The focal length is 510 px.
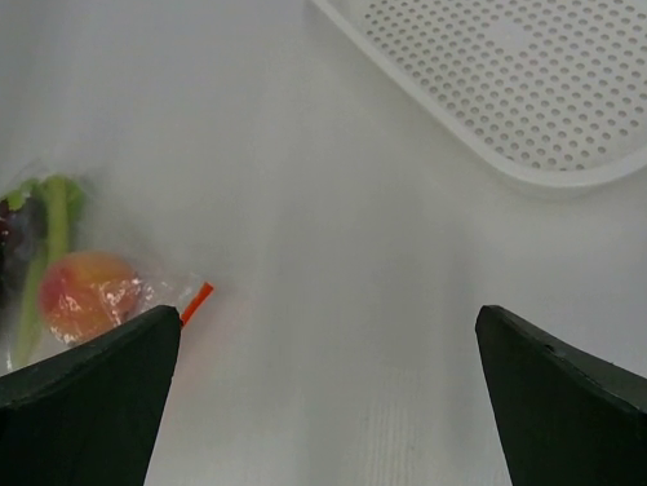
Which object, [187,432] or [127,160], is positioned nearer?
[187,432]

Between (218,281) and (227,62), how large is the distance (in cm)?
23.8

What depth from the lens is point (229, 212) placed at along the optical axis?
474 millimetres

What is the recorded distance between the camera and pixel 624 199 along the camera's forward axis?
1.188 feet

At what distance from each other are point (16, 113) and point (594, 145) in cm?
64.0

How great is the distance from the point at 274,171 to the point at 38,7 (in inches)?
18.43

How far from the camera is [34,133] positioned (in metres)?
0.603

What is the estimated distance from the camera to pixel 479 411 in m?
0.350

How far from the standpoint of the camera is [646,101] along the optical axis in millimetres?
376

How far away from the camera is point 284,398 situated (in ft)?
1.314

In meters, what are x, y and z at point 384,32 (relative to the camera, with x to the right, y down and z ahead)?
(0.057, -0.198, 0.476)

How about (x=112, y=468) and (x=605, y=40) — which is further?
(x=605, y=40)

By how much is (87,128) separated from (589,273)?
53.0 cm

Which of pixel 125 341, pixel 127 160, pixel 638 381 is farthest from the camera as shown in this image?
pixel 127 160

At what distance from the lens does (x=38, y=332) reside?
48.7 centimetres

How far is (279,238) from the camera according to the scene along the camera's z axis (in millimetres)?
448

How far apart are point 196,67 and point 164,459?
38.9 cm

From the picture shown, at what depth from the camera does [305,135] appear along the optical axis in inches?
18.62

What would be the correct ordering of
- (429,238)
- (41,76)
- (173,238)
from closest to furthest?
1. (429,238)
2. (173,238)
3. (41,76)

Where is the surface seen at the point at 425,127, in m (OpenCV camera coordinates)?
(0.088, -0.100, 0.434)

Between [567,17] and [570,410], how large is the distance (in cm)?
42.7

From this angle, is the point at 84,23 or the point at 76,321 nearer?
the point at 76,321

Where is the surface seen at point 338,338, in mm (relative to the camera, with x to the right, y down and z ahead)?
(12, 75, 401)
